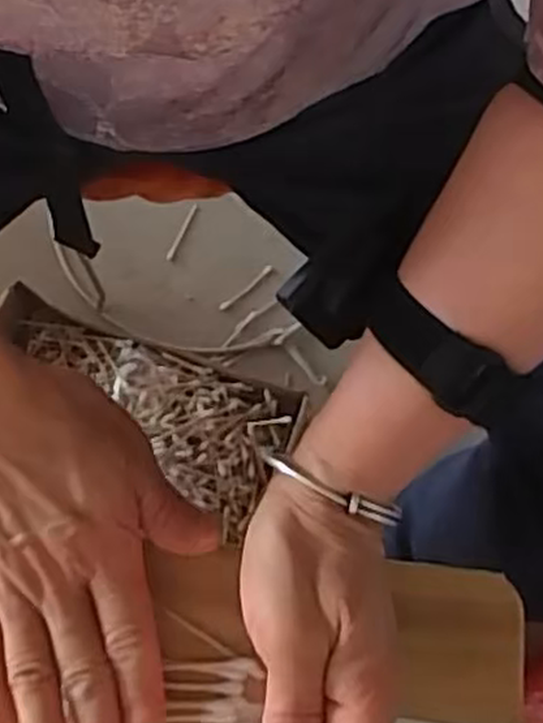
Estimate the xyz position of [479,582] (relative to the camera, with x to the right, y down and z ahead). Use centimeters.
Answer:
(9.2, 9.4, 39.6)

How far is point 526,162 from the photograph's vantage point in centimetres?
28.7

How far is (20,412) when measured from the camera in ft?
1.119

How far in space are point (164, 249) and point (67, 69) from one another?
60.7 centimetres

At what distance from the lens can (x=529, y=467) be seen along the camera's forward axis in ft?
1.768

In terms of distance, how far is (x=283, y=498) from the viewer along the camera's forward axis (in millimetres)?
328

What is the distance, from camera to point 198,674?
0.377 meters

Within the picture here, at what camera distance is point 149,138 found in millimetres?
373

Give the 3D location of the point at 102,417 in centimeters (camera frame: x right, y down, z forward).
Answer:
(-6.8, 2.0, 35.9)

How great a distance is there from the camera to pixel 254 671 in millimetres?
374

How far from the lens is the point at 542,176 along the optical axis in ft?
0.926

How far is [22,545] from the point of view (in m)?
0.348

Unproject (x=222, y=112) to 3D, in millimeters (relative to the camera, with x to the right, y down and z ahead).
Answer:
(-21, -107, 358)
